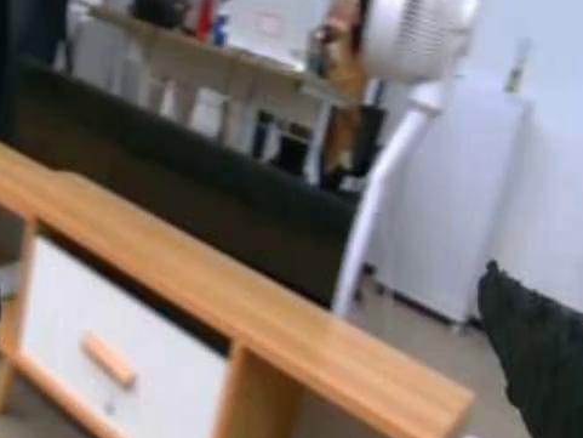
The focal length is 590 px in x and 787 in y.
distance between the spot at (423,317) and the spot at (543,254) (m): 0.7
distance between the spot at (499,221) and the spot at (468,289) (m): 0.4
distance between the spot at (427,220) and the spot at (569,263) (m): 0.8
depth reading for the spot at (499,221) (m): 3.8
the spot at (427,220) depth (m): 3.7
